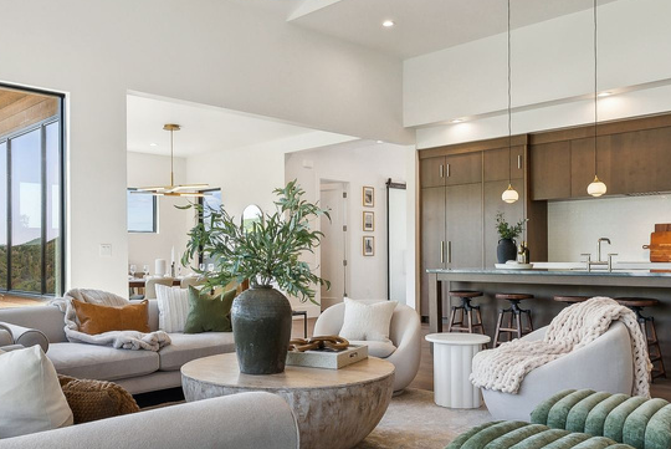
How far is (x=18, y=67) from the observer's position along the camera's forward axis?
5.33 m

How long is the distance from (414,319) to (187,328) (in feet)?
5.79

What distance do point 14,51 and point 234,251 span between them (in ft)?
11.3

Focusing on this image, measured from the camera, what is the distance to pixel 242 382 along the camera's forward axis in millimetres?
2983

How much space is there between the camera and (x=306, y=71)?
7909mm

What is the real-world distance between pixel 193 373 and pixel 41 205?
11.0 ft

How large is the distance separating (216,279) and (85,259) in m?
3.02

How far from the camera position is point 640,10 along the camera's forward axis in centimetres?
731

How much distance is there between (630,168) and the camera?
7835mm

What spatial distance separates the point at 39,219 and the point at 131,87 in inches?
59.8

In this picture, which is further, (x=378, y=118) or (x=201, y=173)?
(x=201, y=173)

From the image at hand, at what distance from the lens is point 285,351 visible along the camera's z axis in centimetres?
324

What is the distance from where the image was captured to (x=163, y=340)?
4.39 m

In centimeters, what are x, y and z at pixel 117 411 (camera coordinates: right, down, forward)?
(-59, 50, 168)

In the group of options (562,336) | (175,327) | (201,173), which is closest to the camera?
(562,336)

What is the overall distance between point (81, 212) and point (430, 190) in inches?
209

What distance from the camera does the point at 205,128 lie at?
9.90m

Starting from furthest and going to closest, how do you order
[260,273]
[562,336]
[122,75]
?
[122,75] > [562,336] > [260,273]

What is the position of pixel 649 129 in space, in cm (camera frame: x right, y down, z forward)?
(355, -106, 772)

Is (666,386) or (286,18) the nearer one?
(666,386)

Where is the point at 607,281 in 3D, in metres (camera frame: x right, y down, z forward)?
(2.27, 0.49, 5.62)

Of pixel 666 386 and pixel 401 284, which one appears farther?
pixel 401 284

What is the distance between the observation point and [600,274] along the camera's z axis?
5.68 m
